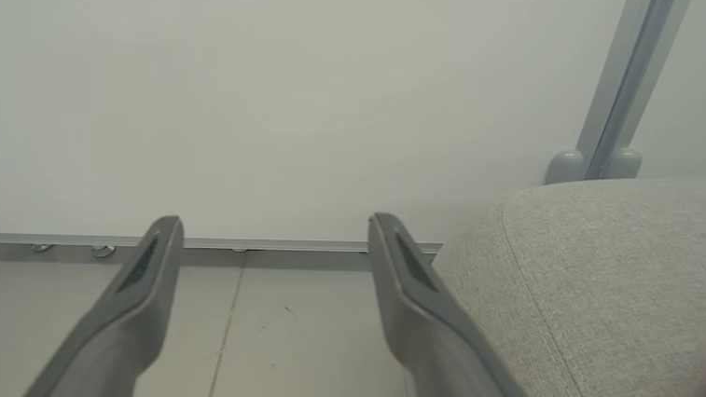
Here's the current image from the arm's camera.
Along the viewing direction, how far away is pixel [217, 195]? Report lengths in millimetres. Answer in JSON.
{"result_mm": 665}
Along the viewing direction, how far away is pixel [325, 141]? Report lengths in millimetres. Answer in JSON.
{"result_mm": 628}
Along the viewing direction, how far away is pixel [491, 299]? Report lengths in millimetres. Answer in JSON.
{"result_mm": 319}
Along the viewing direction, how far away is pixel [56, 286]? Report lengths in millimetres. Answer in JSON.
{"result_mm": 698}
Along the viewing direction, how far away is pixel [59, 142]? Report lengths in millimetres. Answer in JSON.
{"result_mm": 591}
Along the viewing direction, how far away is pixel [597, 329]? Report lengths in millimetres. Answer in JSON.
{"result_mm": 264}
